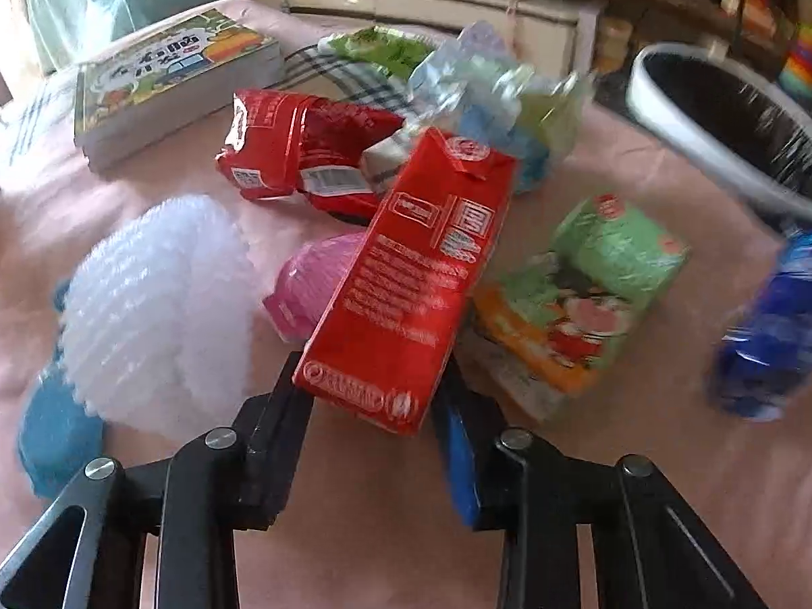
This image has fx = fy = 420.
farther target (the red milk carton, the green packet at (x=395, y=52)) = the green packet
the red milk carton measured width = 0.030 metres
